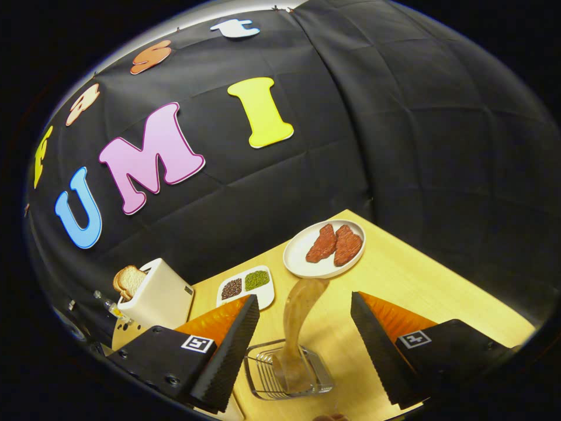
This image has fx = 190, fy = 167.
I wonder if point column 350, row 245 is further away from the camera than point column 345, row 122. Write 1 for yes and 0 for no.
0
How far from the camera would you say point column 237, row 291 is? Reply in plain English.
It's 415 mm away.
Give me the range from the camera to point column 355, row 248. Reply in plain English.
Roughly 368 mm.
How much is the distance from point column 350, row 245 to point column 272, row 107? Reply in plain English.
approx 589 mm
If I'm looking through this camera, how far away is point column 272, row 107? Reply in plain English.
Looks like 596 mm.
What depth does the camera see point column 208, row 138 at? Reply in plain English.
Maybe 550 mm.
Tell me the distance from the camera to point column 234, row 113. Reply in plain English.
Somewhere near 558 mm.
